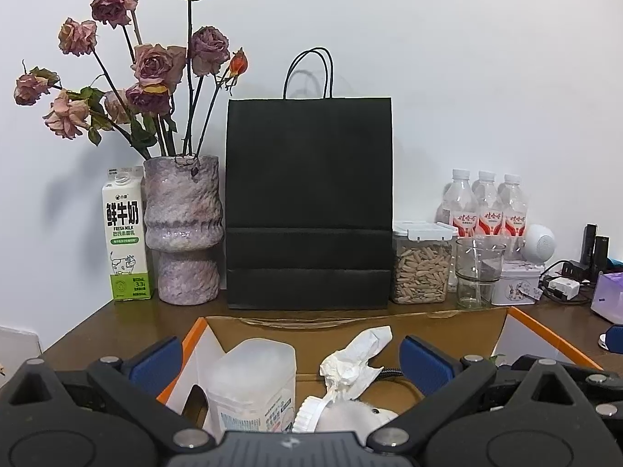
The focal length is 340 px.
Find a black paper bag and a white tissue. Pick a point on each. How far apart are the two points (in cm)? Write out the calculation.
Black paper bag: pixel (308, 166), depth ~ 49.4 cm
White tissue: pixel (346, 372), depth ~ 29.5 cm
Difference across the image ~ 23.8 cm
Depth difference = 49.4 - 29.5 = 19.9 cm
Total distance = sqrt(difference across the image**2 + depth difference**2) = sqrt(23.8**2 + 19.9**2) = 31.0 cm
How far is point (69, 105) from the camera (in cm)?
37.1
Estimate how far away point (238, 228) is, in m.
0.512
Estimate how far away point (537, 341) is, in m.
0.260
